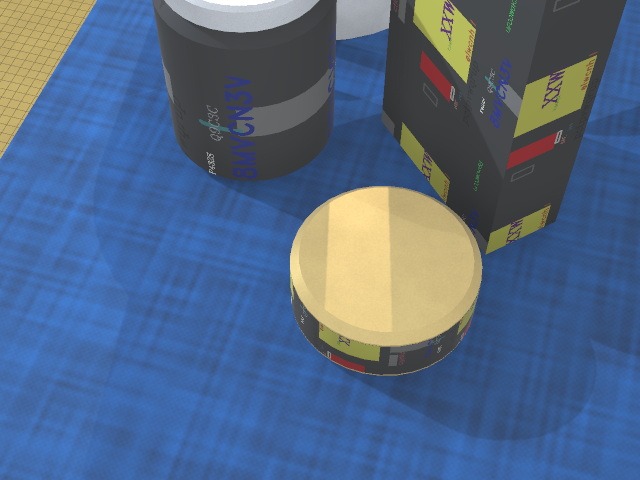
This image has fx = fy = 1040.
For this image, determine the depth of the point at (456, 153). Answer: 48.1 centimeters
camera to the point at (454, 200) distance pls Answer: 50.4 centimeters
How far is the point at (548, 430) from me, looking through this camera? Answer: 44.5 centimeters
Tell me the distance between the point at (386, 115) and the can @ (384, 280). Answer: 12.2 centimeters
